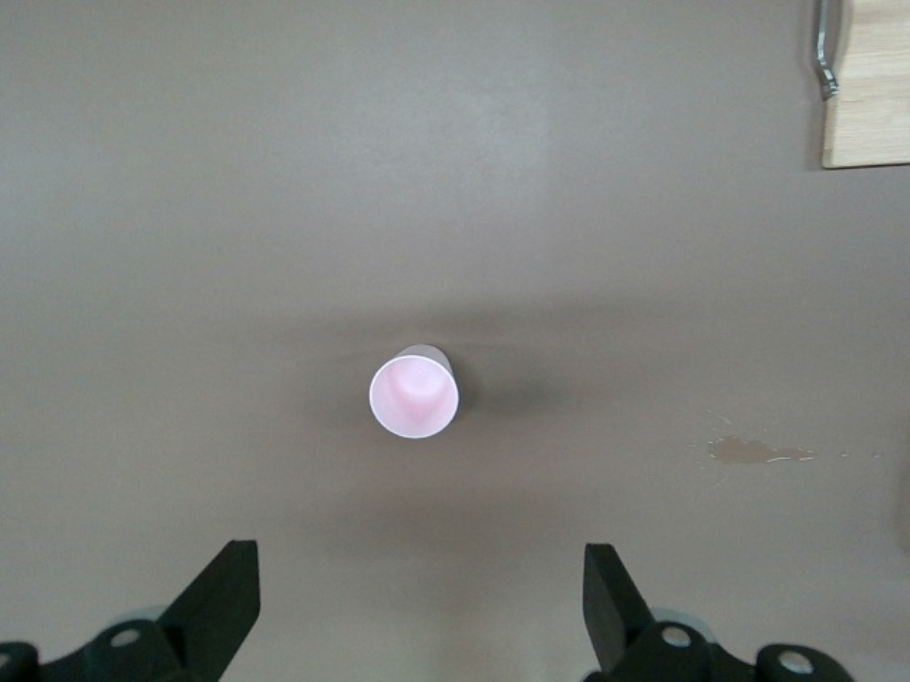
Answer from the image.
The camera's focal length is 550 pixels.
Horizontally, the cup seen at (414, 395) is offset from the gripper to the left.
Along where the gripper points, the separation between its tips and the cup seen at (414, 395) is 37.1 centimeters.
